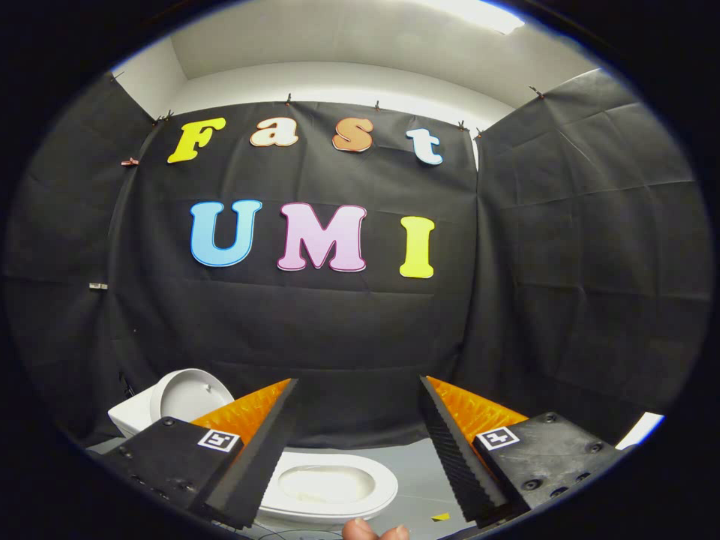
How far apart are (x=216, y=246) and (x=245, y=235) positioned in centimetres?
14.2

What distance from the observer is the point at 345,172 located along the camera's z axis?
3.430ft

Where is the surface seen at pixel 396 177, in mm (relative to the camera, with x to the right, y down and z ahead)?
(172, -509, 1090)

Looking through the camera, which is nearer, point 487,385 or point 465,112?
point 487,385

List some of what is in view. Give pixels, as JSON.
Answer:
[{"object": "small yellow scrap", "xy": [441, 516]}, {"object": "floor", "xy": [424, 481]}, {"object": "white tank", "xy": [131, 418]}, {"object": "round white lid", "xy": [190, 394]}]

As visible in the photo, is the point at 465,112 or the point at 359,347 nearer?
the point at 359,347

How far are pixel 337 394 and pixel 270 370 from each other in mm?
325

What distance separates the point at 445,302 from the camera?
108.7 centimetres

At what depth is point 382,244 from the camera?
1040 mm

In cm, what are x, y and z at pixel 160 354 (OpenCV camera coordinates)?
(-95.4, 44.3, 80.5)

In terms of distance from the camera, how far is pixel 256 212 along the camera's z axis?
95.3 cm

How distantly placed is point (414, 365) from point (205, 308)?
973 millimetres

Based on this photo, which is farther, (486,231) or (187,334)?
(486,231)

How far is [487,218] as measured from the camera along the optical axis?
107.9 cm

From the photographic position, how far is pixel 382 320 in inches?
39.95

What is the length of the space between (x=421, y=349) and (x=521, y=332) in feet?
1.52

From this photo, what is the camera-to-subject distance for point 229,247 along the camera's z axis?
917 mm

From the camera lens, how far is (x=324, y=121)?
1.05 metres
